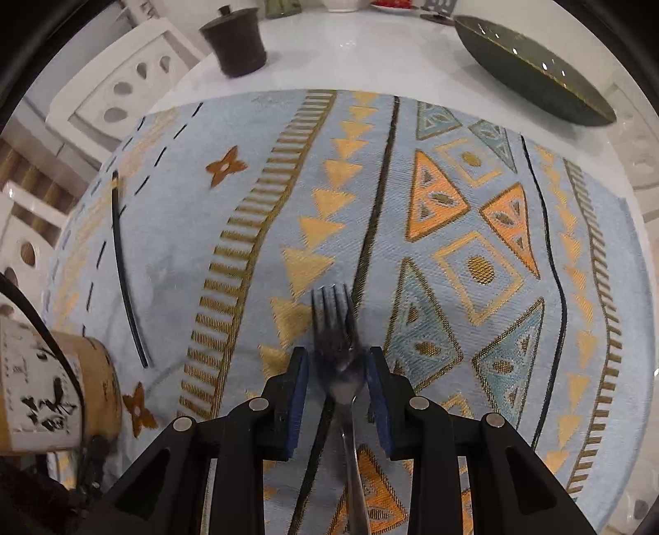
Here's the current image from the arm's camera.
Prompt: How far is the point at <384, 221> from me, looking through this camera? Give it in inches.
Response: The point at <384, 221> sits about 5.6 in away.

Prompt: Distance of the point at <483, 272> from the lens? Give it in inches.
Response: It's roughly 4.7 in from the lens.

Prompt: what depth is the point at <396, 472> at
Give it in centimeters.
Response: Approximately 10.3 cm.

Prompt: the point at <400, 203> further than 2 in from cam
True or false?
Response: True

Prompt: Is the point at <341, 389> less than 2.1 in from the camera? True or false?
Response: False

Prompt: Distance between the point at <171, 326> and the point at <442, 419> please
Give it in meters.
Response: That's roughly 0.150 m.

